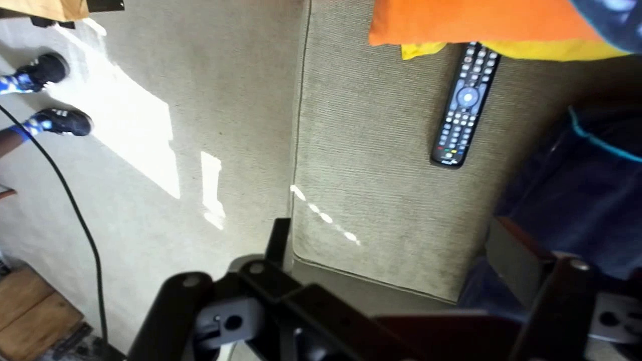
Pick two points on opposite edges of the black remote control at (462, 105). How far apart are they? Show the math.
Physical span ≈ 4.6 cm
Edges: (448, 100), (481, 112)
Span in pixels = √((481 - 448)² + (112 - 100)²) = 35 px
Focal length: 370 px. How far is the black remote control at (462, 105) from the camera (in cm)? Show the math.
Distance = focal length · physical span / span in pixels = 370 · 4.6 / 35 = 48.6 cm
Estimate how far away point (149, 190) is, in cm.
151.9
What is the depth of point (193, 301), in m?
0.098
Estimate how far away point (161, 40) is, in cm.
111.8
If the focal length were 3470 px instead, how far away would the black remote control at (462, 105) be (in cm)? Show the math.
Distance = focal length · physical span / span in pixels = 3470 · 4.6 / 35 = 456.1 cm
